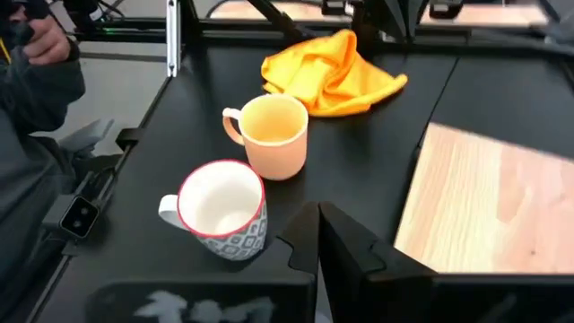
Can you estimate how far the spot at pixel (456, 230) is from the white mug at (220, 211) in centimeters? -> roughly 25.4 centimetres
Seen from the camera, which is farther off, the spot at pixel (404, 167) or the orange-yellow cloth? -> the orange-yellow cloth
How far is the spot at pixel (34, 165) from me, looking through this camera in centimeters? -> roughly 62.3 centimetres
Can you estimate how far the spot at pixel (165, 156) is from the yellow-orange mug at (273, 135) in centimeters? -> roughly 17.4 centimetres
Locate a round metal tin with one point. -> round metal tin not found
If I'm looking through this camera, how far away is the spot at pixel (231, 107) in centimeters? -> roughly 50.5 centimetres
